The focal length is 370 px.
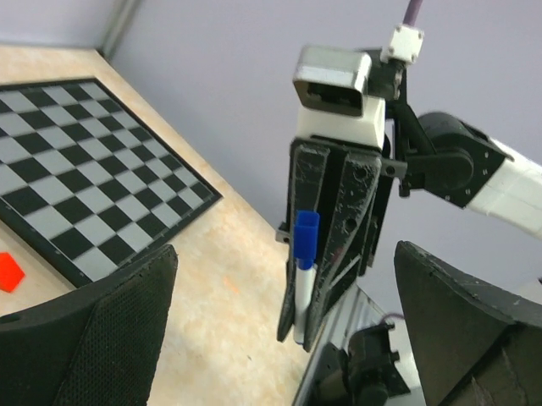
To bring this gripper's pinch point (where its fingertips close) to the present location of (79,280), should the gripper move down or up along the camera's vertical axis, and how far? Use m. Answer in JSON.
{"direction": "down", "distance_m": 0.065}

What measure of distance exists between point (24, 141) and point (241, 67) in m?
0.413

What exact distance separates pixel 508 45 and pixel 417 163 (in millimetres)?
454

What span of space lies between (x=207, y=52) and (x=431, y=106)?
452mm

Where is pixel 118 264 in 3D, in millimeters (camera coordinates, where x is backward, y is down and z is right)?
(-447, 74, -183)

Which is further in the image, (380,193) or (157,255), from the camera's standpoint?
(380,193)

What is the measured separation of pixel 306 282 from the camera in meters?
0.210

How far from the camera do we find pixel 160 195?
0.573 meters

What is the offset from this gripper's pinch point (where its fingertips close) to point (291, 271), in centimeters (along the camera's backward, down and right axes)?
(-8.1, 2.4, 0.6)

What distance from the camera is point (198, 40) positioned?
2.469 ft

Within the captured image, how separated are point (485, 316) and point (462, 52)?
65.7 cm

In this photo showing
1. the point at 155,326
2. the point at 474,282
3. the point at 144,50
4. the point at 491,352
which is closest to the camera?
the point at 491,352

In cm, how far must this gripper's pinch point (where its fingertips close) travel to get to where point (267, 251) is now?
54.4

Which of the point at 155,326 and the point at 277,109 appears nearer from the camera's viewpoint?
the point at 155,326

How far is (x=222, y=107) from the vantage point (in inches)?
30.70

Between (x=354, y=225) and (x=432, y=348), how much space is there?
0.126 m

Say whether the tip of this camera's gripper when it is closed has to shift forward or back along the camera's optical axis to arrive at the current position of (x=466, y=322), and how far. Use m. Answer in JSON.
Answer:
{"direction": "back", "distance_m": 0.063}

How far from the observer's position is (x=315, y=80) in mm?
204

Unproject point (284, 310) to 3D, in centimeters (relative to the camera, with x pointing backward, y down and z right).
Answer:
(-22.4, 6.6, 0.9)

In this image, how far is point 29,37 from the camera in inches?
25.90

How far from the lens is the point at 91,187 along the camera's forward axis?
49.8 centimetres

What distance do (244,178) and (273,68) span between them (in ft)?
0.782

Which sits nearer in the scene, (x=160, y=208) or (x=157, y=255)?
(x=157, y=255)

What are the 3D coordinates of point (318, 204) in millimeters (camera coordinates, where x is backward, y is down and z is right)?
(-239, 1, 32)

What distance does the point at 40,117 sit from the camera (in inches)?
20.53

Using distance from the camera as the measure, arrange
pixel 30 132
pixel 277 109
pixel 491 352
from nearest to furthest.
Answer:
pixel 491 352 < pixel 30 132 < pixel 277 109

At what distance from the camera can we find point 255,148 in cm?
78.2
